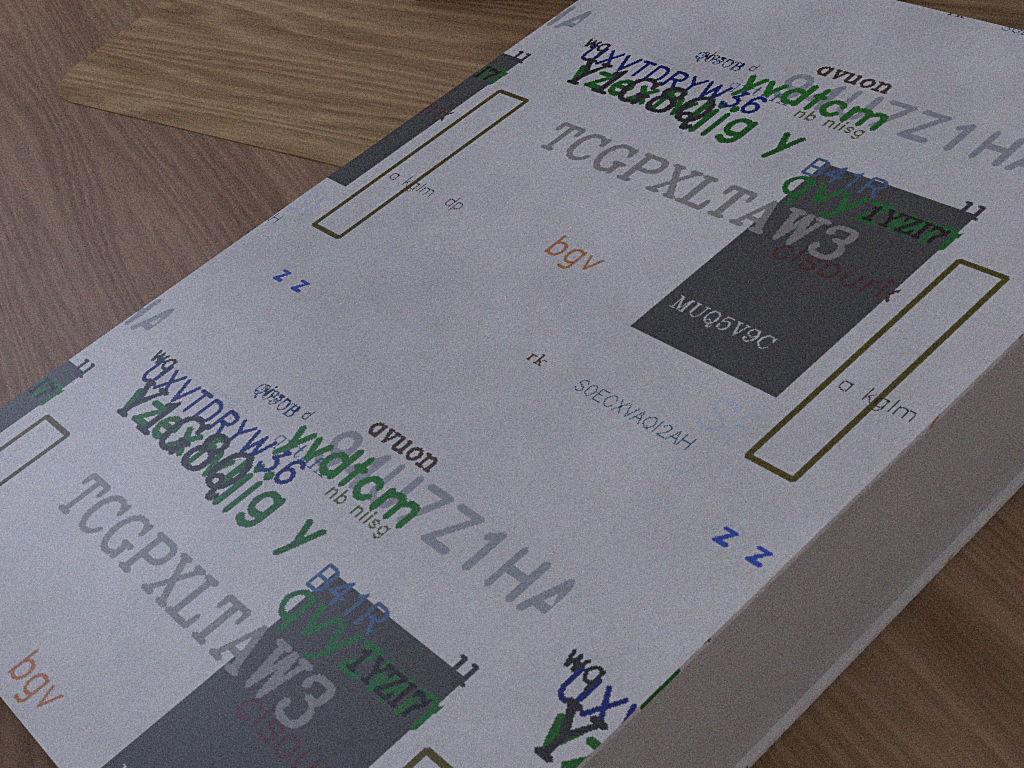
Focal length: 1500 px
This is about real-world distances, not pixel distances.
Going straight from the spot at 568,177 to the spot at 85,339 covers one hundred forty millimetres.
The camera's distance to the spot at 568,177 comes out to three hundred nine millimetres.
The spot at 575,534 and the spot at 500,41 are two hundred thirty millimetres apart.
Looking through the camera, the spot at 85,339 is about three hundred seventy-six millimetres away.
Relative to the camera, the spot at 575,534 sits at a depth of two hundred thirty-six millimetres.
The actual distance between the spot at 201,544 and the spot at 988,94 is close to one hundred seventy-two millimetres.
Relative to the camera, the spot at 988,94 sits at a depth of two hundred ninety-two millimetres.
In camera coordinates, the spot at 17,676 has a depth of two hundred forty-six millimetres.
